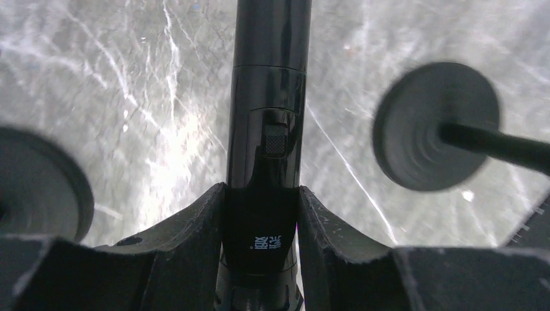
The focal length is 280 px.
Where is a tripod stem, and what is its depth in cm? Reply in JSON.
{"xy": [526, 152], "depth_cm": 15.5}
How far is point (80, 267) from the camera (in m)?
0.038
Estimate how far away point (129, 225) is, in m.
0.231
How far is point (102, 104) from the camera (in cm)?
20.5
